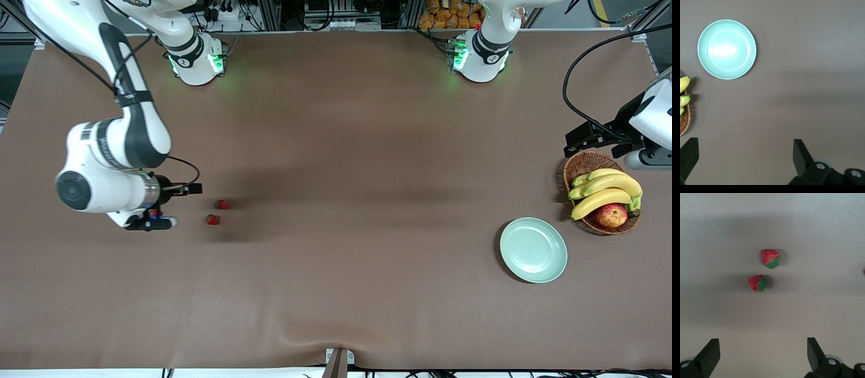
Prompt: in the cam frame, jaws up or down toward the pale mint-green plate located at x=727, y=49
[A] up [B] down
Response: [A]

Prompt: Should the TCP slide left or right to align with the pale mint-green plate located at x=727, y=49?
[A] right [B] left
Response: [B]

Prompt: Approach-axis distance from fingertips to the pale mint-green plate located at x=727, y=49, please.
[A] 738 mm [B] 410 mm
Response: [B]

